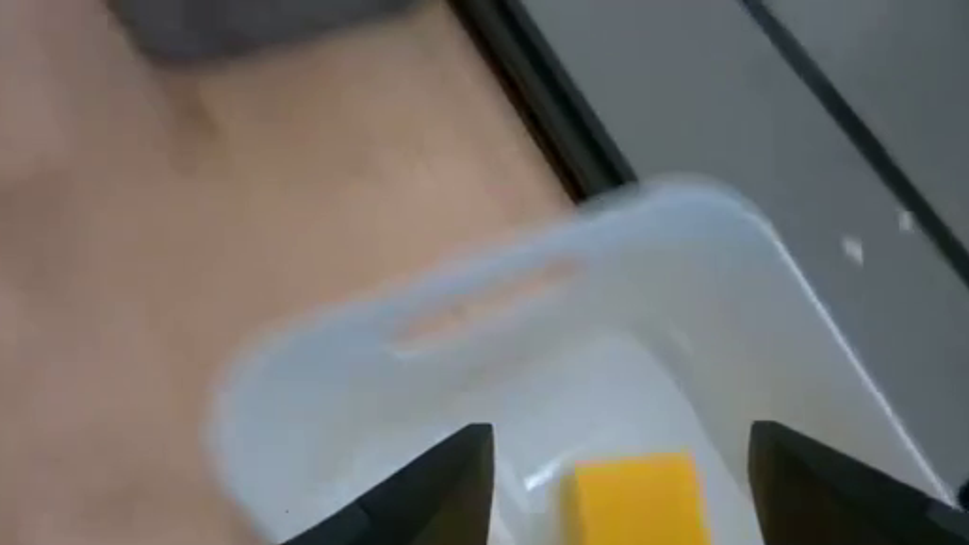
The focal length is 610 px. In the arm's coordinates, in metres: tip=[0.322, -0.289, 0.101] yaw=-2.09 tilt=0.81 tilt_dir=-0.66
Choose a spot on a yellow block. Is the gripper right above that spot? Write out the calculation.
Yellow block: pixel (641, 530)
Going straight down, the gripper lands at: (558, 521)
Error right in the picture: about 0.020 m
Error up in the picture: about -0.006 m
Picture right, in the arm's axes = (cos(yaw), sin(yaw)) = (cos(-2.09), sin(-2.09)) = (-0.496, -0.868)
Picture up, in the arm's axes = (-sin(yaw), cos(yaw)) = (0.868, -0.496)
Move = error right * picture right + error up * picture up = 0.020 * (-0.496, -0.868) + (-0.006) * (0.868, -0.496) = (-0.015, -0.014) m
New position = tip + move = (0.322, -0.289) + (-0.015, -0.014) = (0.307, -0.303) m
Length of the move = sqrt((-0.015)^2 + (-0.014)^2) = 0.021 m
Lined up (within 0.02 m)? 0.021 >= 0.02, so no
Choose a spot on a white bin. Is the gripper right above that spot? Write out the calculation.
White bin: pixel (670, 342)
Going straight down, the gripper lands at: (558, 521)
Error right in the picture: about 0.040 m
Error up in the picture: about 0.062 m
Picture right, in the arm's axes = (cos(yaw), sin(yaw)) = (cos(-2.09), sin(-2.09)) = (-0.496, -0.868)
Picture up, in the arm's axes = (-sin(yaw), cos(yaw)) = (0.868, -0.496)
Move = error right * picture right + error up * picture up = 0.040 * (-0.496, -0.868) + 0.062 * (0.868, -0.496) = (0.034, -0.065) m
New position = tip + move = (0.322, -0.289) + (0.034, -0.065) = (0.356, -0.354) m
Length of the move = sqrt(0.034^2 + (-0.065)^2) = 0.073 m
Lined up (within 0.02 m)? 0.073 >= 0.02, so no
